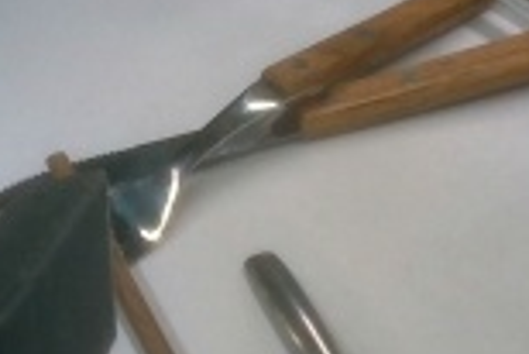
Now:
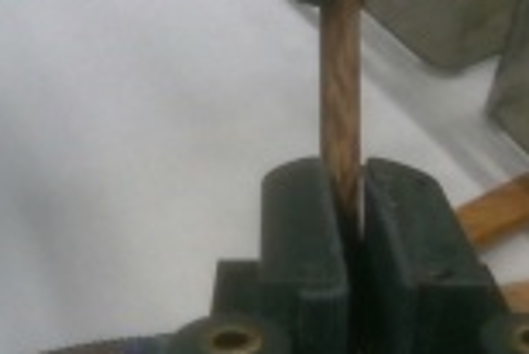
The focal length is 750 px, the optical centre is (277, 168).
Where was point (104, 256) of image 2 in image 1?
[85, 97]
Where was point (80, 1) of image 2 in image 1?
out of view
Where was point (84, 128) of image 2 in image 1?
[58, 6]
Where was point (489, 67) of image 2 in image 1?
out of view
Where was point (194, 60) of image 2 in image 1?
out of view
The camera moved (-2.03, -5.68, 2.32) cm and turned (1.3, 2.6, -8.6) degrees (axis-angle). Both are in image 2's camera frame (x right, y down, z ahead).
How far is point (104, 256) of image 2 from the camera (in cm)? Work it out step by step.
Match in image 1: (85, 97)
Lens distortion: small
Without the rotation = (85, 97) rotated by (-1.3, -2.6, 8.6) degrees = (61, 83)
Parallax in y = 83 - 256 = -173 px
Pixels from centre = 83 - 168 = -85 px
Depth = (focal length × move down - pixels from centre × move ahead) / parallax = (750 × (-5.68) - (-85) × 2.32) / (-173) = (-4260 - (-197.2)) / (-173) = -4062.8 / (-173) = 23.5 cm
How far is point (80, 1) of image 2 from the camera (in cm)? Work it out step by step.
Match in image 1: out of view, so can't triangulate
Depth ≈ 32.7 cm
